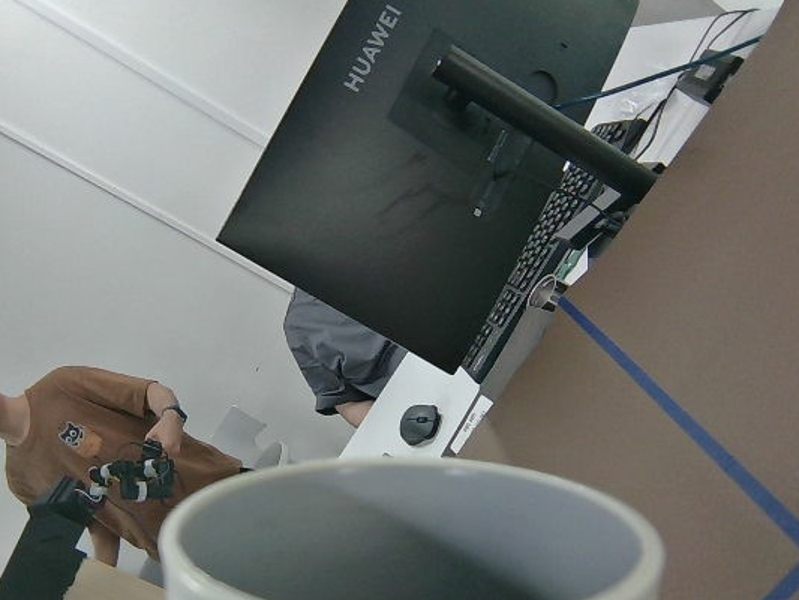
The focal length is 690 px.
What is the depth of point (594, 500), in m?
0.14
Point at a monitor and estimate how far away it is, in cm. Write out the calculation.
Location: (372, 203)
Edges: (313, 61), (550, 188)
Size in pixels = √((550 - 313)² + (188 - 61)²) = 269 px
Real size ≈ 31.0 cm
Distance = focal length × real size / size in pixels = 690 × 31.0 / 269 = 79.5 cm
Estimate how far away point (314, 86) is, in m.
0.75
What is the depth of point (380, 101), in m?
0.76
